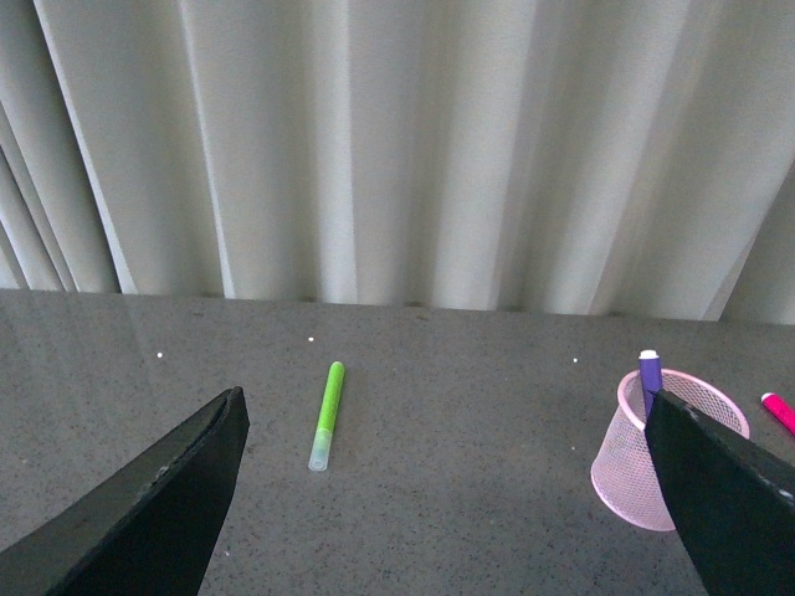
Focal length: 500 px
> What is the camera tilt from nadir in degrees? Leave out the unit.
59
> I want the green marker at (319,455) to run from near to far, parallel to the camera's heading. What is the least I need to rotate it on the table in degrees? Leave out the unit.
1
